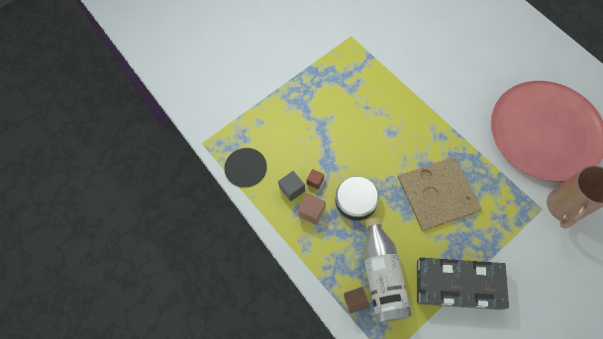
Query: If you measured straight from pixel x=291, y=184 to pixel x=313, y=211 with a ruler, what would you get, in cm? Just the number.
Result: 7
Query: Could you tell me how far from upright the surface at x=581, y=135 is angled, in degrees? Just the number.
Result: 89
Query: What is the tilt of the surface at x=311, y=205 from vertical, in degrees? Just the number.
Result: 90
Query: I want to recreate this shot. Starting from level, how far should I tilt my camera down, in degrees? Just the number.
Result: 66
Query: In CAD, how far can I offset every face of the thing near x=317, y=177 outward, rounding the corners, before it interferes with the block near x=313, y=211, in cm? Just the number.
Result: 3
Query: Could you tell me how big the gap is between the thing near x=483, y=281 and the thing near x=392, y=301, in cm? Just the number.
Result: 2
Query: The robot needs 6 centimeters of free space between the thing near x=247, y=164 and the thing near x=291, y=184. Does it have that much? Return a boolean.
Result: False
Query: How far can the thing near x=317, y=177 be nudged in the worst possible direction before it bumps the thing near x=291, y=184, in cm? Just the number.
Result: 1
